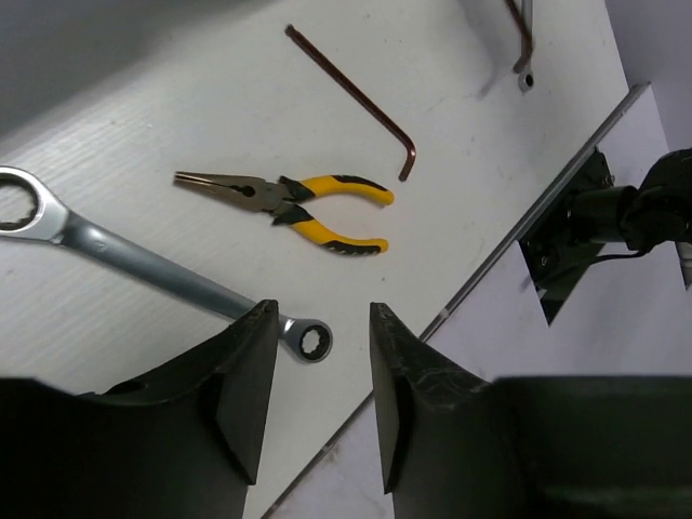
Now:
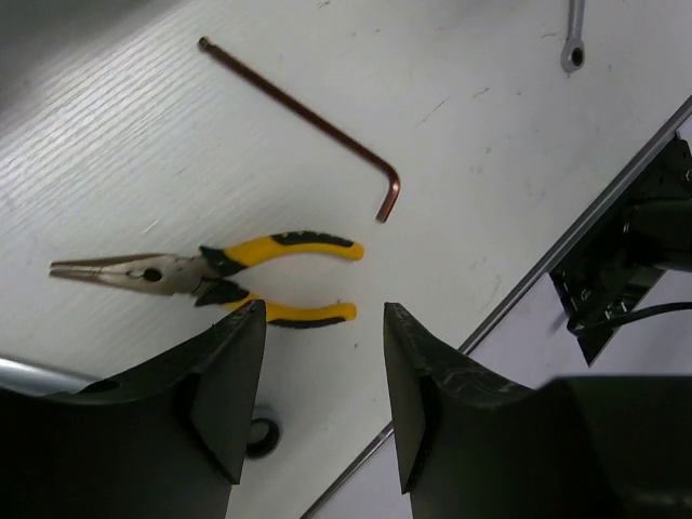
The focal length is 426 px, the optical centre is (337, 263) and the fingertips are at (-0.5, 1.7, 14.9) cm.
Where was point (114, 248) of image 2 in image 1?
[219, 168]
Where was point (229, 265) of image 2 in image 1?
[302, 192]
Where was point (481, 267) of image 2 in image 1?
[470, 229]
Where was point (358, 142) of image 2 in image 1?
[387, 116]
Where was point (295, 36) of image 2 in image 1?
[348, 35]
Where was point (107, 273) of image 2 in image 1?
[215, 184]
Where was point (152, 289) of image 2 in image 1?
[244, 204]
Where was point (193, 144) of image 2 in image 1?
[277, 101]
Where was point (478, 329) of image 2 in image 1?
[469, 280]
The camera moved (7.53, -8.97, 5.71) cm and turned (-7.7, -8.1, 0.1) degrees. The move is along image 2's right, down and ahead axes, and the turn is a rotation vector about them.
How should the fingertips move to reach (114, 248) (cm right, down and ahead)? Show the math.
Match in image 1: (219, 168)
Lens distortion: small
Without the rotation = (219, 168) rotated by (7.7, 8.1, -0.1) degrees = (278, 110)
Shift in x = 278 - 114 = 164 px
Pixels from centre = 278 - 337 = -59 px
Depth = (focal length * move right - pixels from centre * move ahead) / shift = (426 * 7.53 - (-59) * 5.71) / 164 = (3207.78 - (-336.89)) / 164 = 3544.67 / 164 = 21.6 cm
Right of the camera: about -11.5 cm
Down from the camera: about -0.8 cm
From the fingertips = (right, down, depth) - fingertips = (-11.5, -0.8, 21.6) - (-0.5, 1.7, 14.9) = (-11.0, -2.5, 6.7) cm
Would closing now pinch that exact spot? no
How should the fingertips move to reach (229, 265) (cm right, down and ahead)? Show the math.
Match in image 1: (302, 192)
Lens distortion: small
Without the rotation = (302, 192) rotated by (7.7, 8.1, -0.1) degrees = (362, 132)
Shift in x = 362 - 229 = 133 px
Pixels from centre = 362 - 337 = 25 px
Depth = (focal length * move right - pixels from centre * move ahead) / shift = (426 * 7.53 - 25 * 5.71) / 133 = (3207.78 - 142.75) / 133 = 3065.03 / 133 = 23.0 cm
Right of the camera = (x - centre x) * depth / focal length = (229 - 337) * 23.0 / 426 = -5.8 cm
Down from the camera = (y - centre y) * depth / focal length = (265 - 263) * 23.0 / 426 = 0.1 cm
From the fingertips = (right, down, depth) - fingertips = (-5.8, 0.1, 23.0) - (-0.5, 1.7, 14.9) = (-5.3, -1.6, 8.1) cm
Would closing now pinch that exact spot? no
